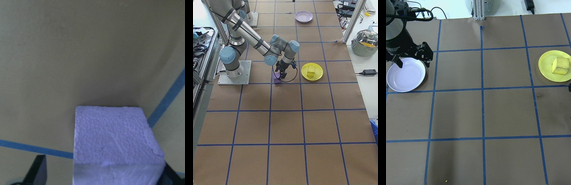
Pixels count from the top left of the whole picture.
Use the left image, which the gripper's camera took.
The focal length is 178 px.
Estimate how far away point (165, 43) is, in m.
0.129
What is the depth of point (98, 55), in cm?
13.3
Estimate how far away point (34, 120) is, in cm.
16.8
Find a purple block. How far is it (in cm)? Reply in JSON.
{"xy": [113, 150], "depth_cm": 11.8}
